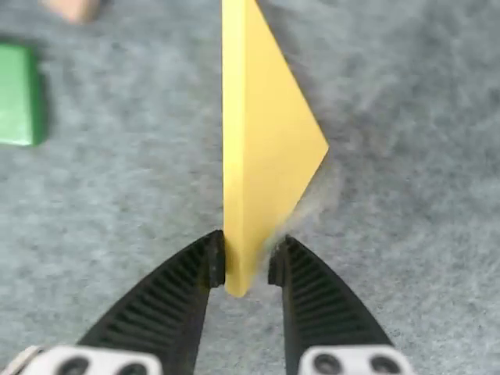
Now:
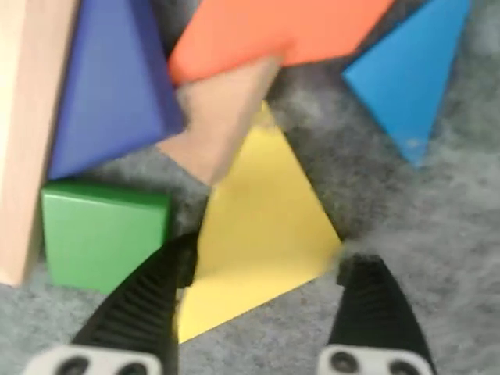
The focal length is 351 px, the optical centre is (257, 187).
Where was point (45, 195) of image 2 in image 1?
out of view
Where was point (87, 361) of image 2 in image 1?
on the gripper
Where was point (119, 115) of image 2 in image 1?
out of view
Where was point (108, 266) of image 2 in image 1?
out of view
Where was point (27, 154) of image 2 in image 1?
out of view
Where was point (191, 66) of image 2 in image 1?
out of view
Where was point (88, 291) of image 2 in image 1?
out of view
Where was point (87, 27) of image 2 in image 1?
out of view
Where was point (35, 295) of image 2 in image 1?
out of view
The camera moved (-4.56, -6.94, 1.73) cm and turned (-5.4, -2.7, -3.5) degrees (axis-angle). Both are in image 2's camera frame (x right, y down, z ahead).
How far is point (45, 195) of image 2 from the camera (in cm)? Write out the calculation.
Same point in image 1: out of view, so can't triangulate
Depth by eye ≈ 10.1 cm
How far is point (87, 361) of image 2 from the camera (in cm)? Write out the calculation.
Same point in image 1: it moves with the camera, so can't triangulate
Depth by eye ≈ 7.4 cm
